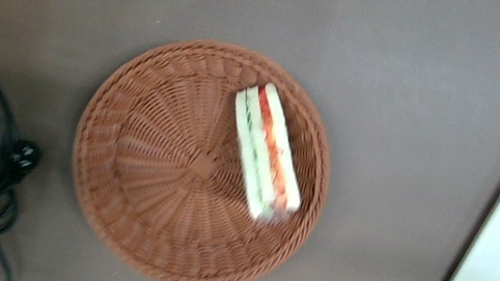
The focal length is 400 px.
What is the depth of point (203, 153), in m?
0.48
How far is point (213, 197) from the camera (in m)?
0.50
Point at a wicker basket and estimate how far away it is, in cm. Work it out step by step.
Position in the image: (157, 163)
Edge pixels: (74, 164), (328, 164)
Apparent span = 328 − 74 = 254 px
True span ≈ 28.8 cm
Depth = focal length × true span ÷ apparent span = 400 × 28.8 ÷ 254 = 45.4 cm
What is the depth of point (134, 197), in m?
0.50
